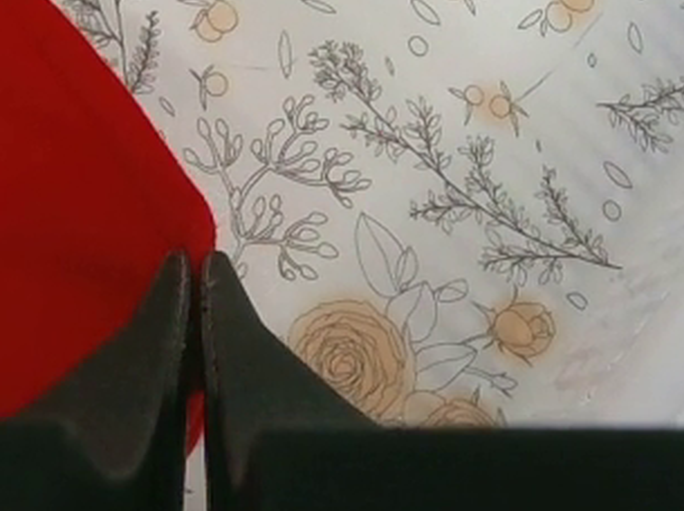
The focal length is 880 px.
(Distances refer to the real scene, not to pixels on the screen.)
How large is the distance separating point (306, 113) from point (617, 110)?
102mm

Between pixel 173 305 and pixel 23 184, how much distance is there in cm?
10.5

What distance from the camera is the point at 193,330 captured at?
11.4cm

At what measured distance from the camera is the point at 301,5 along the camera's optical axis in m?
0.26

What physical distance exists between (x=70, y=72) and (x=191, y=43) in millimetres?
49

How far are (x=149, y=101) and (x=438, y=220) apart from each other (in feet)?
0.30

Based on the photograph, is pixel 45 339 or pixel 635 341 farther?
pixel 45 339

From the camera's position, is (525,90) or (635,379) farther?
(525,90)

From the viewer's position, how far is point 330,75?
10.26 inches

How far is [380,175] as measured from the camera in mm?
265

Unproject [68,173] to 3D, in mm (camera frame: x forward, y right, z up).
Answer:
(205, -66, 19)

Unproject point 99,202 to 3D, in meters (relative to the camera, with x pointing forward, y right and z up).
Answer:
(0.206, -0.058, 0.012)

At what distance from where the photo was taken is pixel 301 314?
25.6cm

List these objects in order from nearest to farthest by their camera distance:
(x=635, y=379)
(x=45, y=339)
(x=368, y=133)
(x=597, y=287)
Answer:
(x=635, y=379) → (x=45, y=339) → (x=368, y=133) → (x=597, y=287)

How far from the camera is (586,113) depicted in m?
0.29

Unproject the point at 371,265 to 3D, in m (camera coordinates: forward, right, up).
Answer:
(0.263, 0.008, -0.003)

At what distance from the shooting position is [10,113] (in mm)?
203

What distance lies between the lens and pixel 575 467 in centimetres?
3.5

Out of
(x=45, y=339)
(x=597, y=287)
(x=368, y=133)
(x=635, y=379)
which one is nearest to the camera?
(x=635, y=379)

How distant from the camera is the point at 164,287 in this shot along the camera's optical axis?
0.400 ft

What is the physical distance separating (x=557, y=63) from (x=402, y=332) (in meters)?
0.10

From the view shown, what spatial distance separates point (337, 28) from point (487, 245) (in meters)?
0.08

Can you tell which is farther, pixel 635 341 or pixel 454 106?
pixel 454 106
